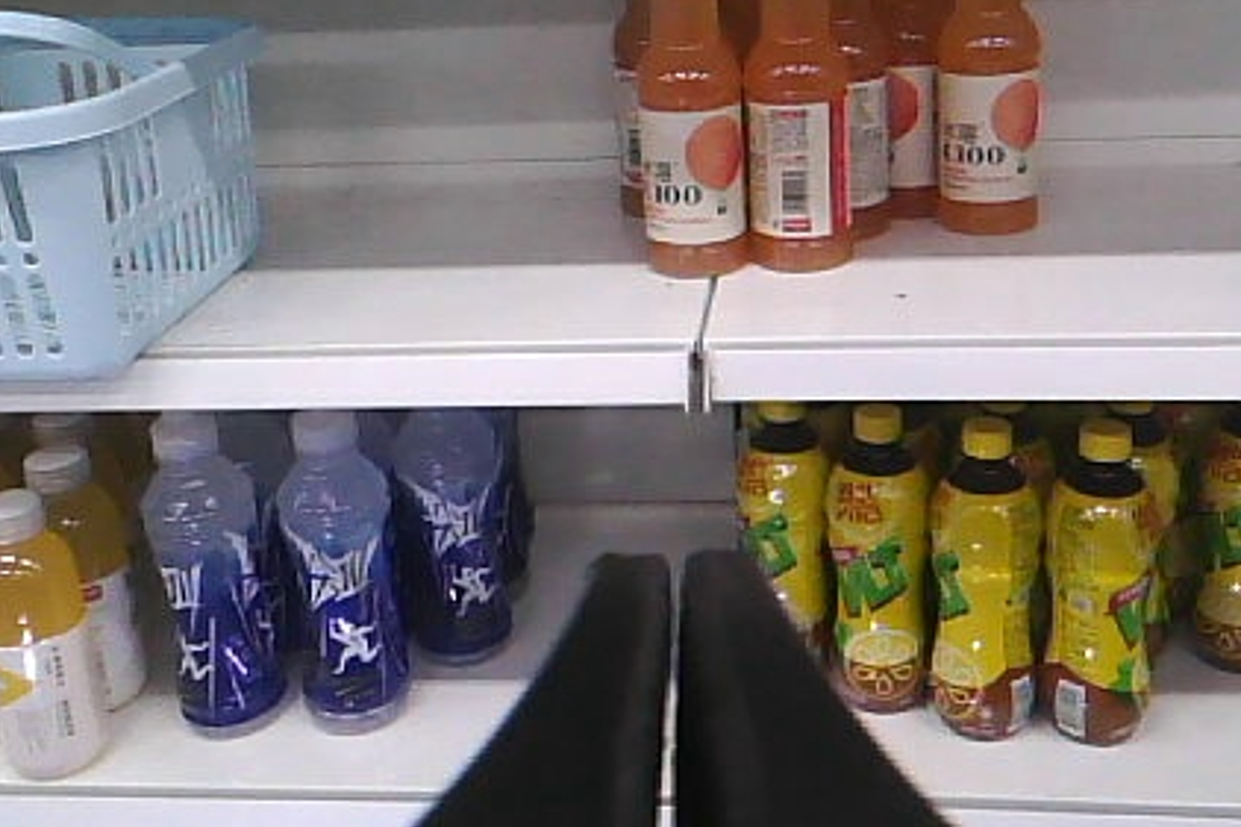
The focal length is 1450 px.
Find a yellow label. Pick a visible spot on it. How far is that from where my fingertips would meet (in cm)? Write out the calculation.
Where the fingertips would meet: pixel (676, 660), depth ~ 12.0 cm
Yellow label: pixel (1101, 548), depth ~ 86.5 cm
Ahead = object depth - fingertip depth = 86.5 - 12.0 = 74.5 cm
Right of the fingertips ~ 25.2 cm
Down from the fingertips ~ 11.9 cm
Total distance = sqrt(ahead**2 + right**2 + down**2) = sqrt(74.5**2 + 25.2**2 + 11.9**2) = 79.5 cm
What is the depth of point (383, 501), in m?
0.944
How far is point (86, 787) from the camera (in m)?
0.935
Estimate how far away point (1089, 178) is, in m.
1.035
